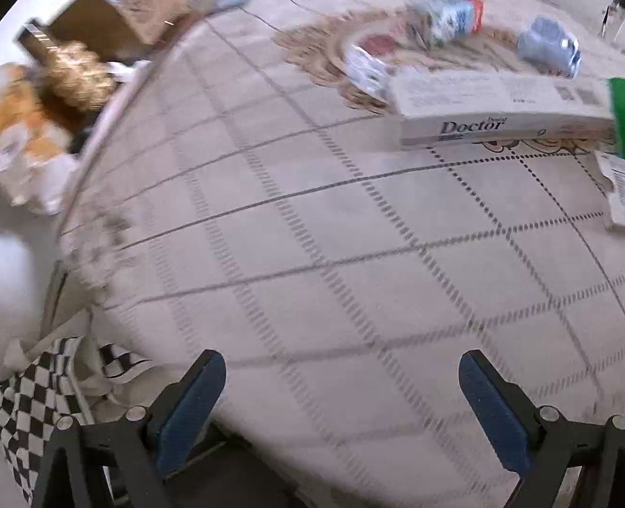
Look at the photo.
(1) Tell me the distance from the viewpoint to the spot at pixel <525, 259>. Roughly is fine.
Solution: Looks like 0.15 m.
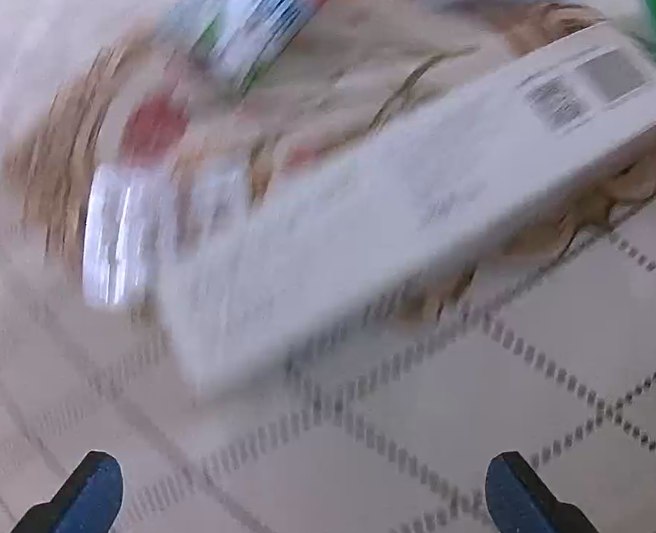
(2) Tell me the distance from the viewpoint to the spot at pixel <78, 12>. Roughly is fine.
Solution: Looks like 0.28 m.
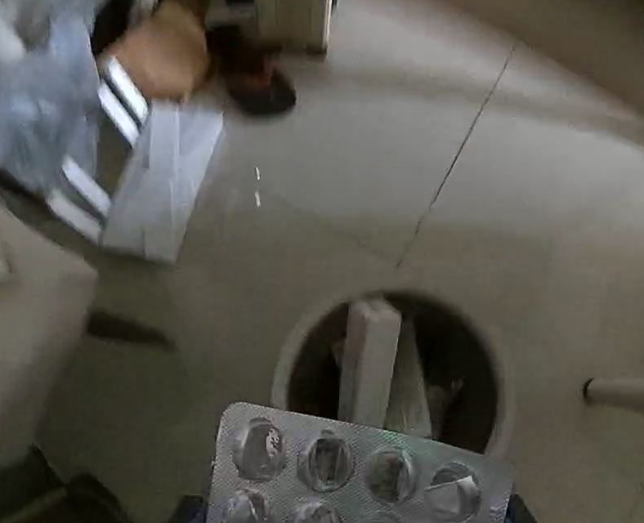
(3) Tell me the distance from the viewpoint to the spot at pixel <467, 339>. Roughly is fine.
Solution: Looks like 0.51 m.
